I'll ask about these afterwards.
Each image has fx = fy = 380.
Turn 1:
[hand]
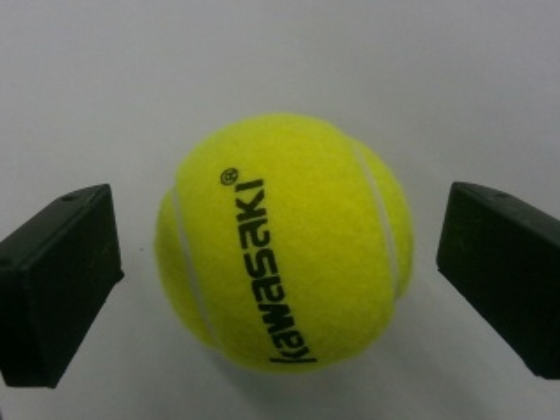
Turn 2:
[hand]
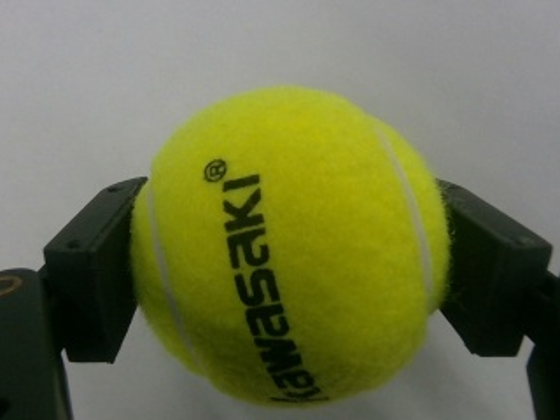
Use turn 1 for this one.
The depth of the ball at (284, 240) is 75 millimeters.
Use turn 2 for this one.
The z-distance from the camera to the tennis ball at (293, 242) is 64 millimeters.
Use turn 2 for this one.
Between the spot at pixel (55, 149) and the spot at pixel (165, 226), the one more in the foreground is the spot at pixel (165, 226).
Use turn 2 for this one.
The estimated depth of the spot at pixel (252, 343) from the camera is 68 millimeters.
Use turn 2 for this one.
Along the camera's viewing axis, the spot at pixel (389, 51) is 150 millimeters out.
